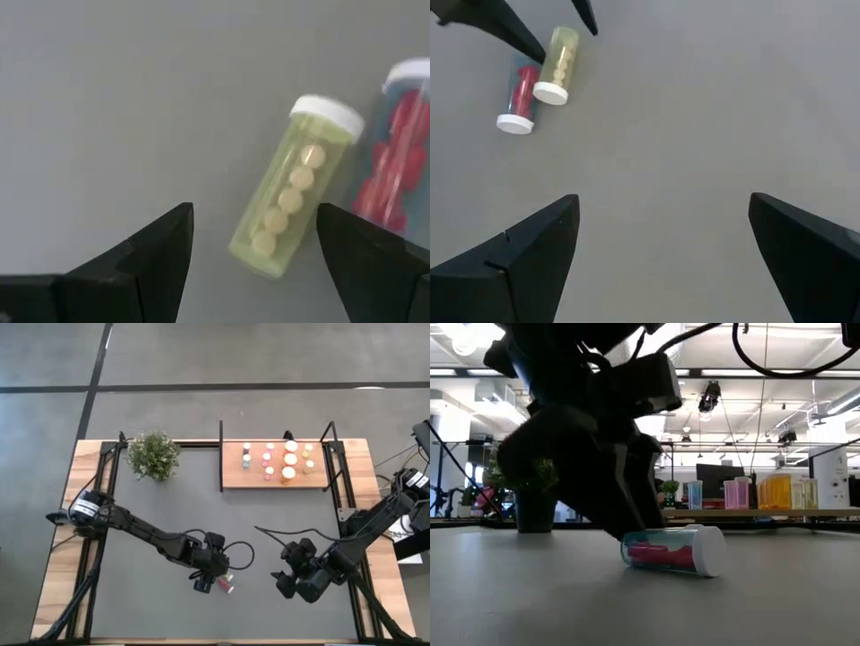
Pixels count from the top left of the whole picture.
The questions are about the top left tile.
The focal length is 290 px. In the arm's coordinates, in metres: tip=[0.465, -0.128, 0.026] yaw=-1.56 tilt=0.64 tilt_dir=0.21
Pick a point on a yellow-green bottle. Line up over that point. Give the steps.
Yellow-green bottle: pixel (298, 183)
Where the gripper would land: (257, 216)
Offset right in the picture ≈ 0.016 m
Offset up in the picture ≈ 0.012 m
Picture right, in the arm's axes = (cos(yaw), sin(yaw)) = (cos(-1.56), sin(-1.56)) = (0.011, -1.000)
Picture up, in the arm's axes = (-sin(yaw), cos(yaw)) = (1.000, 0.011)
Move = offset right · picture right + offset up · picture up = 0.016 · (0.011, -1.000) + 0.012 · (1.000, 0.011) = (0.012, -0.016) m
Goal = tip + move = (0.465, -0.128) + (0.012, -0.016) = (0.477, -0.144) m
Distance to move = √(0.012² + (-0.016)²) = 0.02000 m
Lined up to begin with (within 0.02 m)? 0.02000 ≥ 0.02, so no
